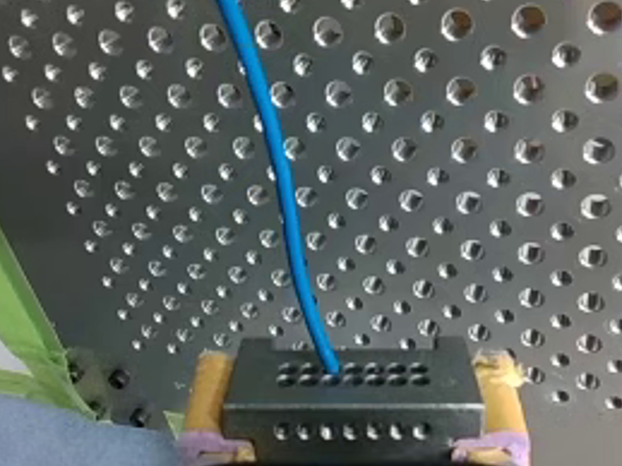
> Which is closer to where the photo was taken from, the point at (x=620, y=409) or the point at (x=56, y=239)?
The point at (x=620, y=409) is closer.
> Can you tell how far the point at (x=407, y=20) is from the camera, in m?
Depth: 0.21 m.
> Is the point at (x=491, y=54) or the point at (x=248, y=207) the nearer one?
I'd say the point at (x=491, y=54).
